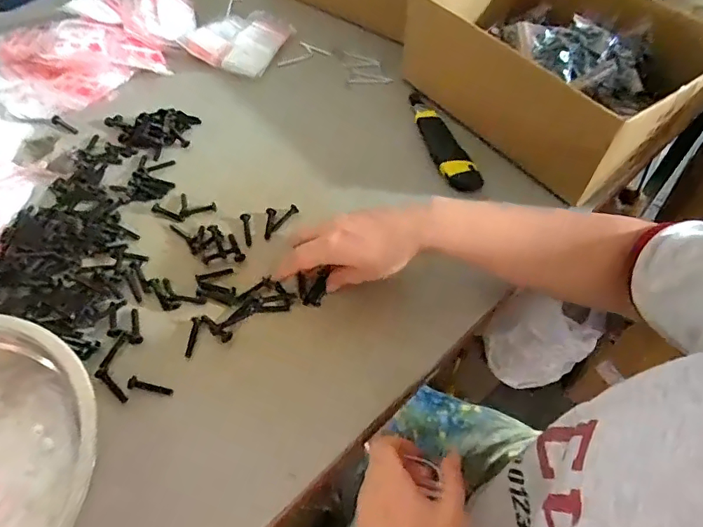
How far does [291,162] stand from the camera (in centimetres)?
61.2

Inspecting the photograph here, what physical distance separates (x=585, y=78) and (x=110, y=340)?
0.584 metres

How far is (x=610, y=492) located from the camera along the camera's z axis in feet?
0.915

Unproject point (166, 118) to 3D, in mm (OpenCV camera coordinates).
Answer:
(-232, -183, 647)

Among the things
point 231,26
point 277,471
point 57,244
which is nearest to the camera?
point 277,471

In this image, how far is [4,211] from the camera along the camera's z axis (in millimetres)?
562

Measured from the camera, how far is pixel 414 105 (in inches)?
25.84

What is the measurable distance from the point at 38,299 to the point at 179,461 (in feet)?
0.668

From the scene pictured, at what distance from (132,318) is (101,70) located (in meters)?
0.382

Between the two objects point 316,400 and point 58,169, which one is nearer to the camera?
point 316,400

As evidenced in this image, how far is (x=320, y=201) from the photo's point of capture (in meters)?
0.566

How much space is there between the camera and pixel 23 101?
64.9 cm

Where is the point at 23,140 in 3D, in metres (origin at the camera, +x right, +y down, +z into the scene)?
(-0.392, -0.149, 0.629)

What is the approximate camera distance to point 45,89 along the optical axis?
65.5 centimetres

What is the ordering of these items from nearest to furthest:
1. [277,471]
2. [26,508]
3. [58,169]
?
1. [26,508]
2. [277,471]
3. [58,169]

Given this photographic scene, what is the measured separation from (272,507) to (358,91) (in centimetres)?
51.5

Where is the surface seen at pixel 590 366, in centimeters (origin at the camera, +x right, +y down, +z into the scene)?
(52.4, 22.6, 107.8)

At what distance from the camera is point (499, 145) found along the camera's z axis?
596 millimetres

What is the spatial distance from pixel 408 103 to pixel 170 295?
38.0cm

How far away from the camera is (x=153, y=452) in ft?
1.472

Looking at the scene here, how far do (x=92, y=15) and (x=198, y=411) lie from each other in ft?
1.926

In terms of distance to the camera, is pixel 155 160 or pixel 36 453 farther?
pixel 155 160
